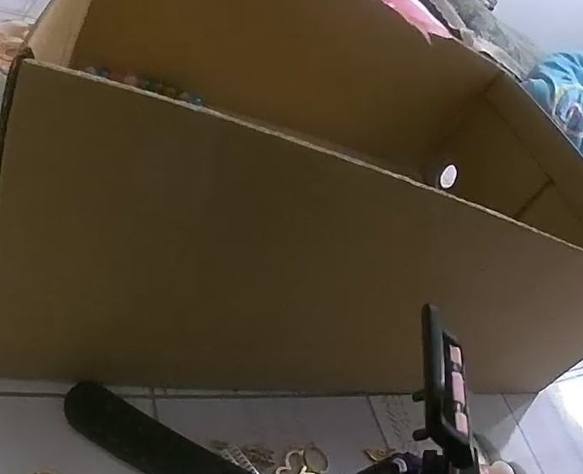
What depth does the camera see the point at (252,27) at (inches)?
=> 12.2 inches.
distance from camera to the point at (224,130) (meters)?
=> 0.113 meters.
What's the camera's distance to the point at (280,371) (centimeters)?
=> 19.2 centimeters.
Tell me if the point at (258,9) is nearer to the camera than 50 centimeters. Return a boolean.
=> True
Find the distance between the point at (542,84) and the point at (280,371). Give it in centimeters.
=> 77.1 centimeters.
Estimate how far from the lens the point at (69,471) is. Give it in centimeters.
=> 14.7 centimeters.
